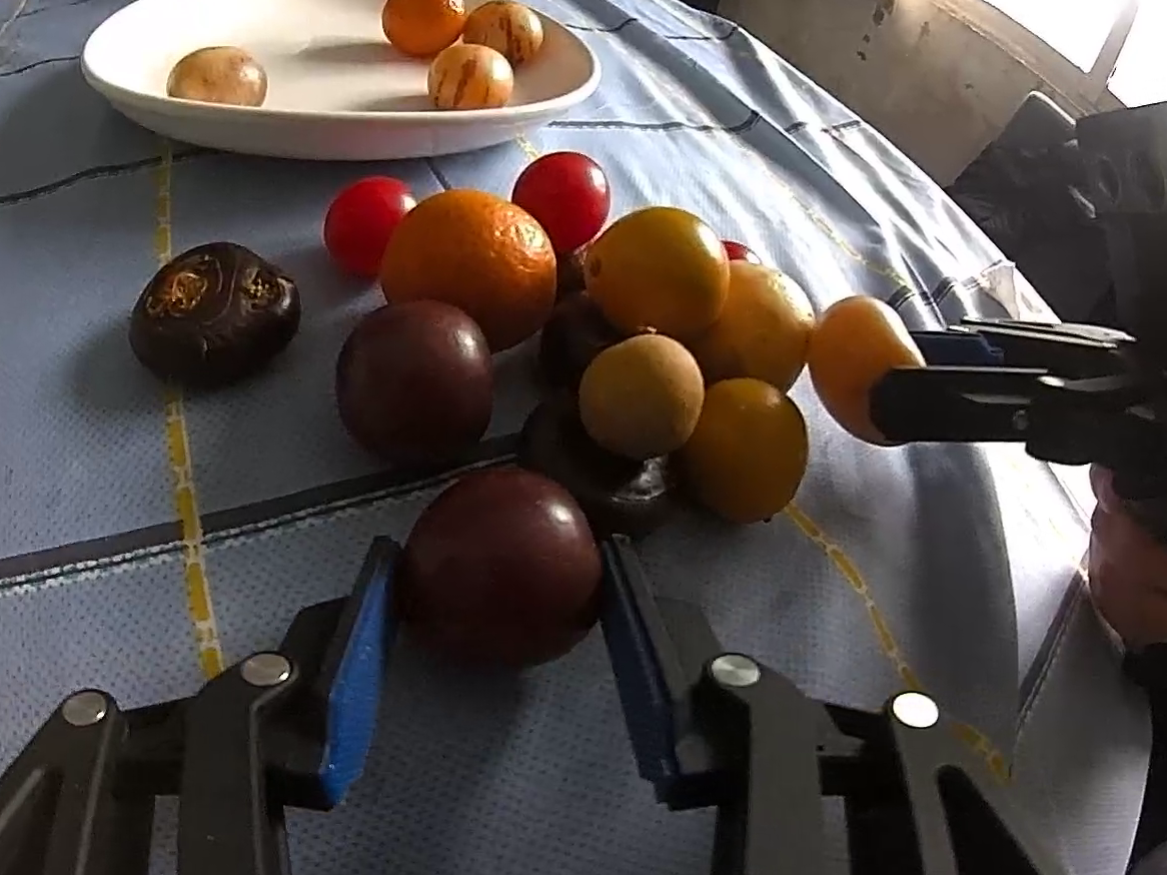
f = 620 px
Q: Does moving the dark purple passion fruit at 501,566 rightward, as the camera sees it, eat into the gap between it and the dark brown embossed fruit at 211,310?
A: no
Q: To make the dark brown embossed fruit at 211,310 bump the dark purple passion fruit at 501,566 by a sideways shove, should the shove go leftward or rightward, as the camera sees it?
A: rightward
